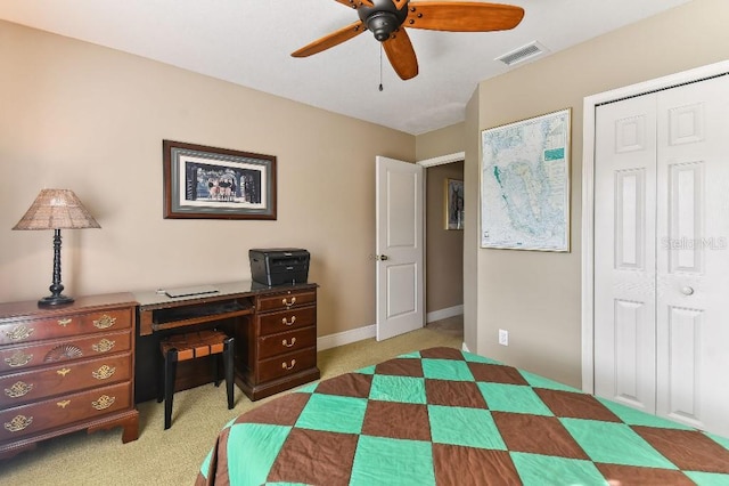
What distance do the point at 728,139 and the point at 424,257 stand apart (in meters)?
2.87

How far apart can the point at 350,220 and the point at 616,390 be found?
2.71 metres

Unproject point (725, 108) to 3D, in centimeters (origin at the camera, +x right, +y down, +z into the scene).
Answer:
(196, -73, 177)

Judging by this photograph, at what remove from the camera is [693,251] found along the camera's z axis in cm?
189

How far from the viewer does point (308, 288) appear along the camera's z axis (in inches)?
109

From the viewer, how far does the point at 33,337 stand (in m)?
1.70

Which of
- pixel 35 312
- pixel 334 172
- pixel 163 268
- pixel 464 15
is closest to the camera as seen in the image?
pixel 464 15

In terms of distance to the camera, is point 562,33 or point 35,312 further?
point 562,33

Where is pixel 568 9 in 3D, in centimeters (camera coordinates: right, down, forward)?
(122, -139, 194)

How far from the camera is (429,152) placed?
4.22m

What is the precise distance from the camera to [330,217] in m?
3.57

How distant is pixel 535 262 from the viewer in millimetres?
2555

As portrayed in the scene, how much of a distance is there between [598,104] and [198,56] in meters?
2.87

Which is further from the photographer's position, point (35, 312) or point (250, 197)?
point (250, 197)

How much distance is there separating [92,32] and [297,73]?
53.3 inches

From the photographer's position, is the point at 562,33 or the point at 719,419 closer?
the point at 719,419

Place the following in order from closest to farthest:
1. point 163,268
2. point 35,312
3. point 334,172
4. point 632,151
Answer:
point 35,312, point 632,151, point 163,268, point 334,172

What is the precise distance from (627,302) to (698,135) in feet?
3.47

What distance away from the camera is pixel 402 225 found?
3.99 meters

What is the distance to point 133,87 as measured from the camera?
241 centimetres

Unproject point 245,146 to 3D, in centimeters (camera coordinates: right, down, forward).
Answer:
(-107, -87, 295)

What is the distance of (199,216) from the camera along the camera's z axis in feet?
8.86

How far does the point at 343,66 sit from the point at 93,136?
1.86m
